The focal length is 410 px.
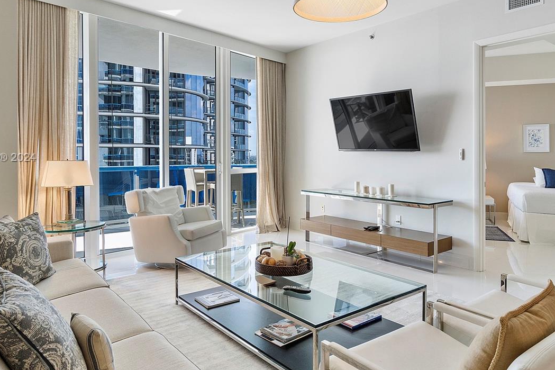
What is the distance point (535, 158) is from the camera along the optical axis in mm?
7478

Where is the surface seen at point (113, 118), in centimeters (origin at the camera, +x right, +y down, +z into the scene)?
(-187, -77, 466)

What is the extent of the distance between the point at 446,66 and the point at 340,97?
1454mm

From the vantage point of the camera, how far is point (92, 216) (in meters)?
4.46

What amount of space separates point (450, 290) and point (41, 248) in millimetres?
3230

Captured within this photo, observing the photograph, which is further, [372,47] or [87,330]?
[372,47]

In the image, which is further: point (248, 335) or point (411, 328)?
point (248, 335)

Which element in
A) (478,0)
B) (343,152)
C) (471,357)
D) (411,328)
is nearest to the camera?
(471,357)

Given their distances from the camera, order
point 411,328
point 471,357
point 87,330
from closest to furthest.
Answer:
1. point 471,357
2. point 87,330
3. point 411,328

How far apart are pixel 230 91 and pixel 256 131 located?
741 mm

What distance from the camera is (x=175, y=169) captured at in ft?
17.4

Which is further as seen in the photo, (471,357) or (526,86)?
(526,86)

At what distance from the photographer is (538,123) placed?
7.47 m

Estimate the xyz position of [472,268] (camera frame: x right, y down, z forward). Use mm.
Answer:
(2045, 862, 4264)

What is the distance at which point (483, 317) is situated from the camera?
5.59 ft

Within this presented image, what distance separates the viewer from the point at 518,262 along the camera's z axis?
15.0 ft

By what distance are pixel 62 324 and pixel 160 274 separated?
9.25ft

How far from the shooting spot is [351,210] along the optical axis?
5.57 meters

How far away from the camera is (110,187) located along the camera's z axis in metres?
4.75

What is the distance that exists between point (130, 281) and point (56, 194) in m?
1.15

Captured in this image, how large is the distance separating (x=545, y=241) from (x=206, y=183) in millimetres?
4661

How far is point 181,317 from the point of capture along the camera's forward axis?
3026mm

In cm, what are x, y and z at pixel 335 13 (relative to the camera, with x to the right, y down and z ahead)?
(37, -109, 250)
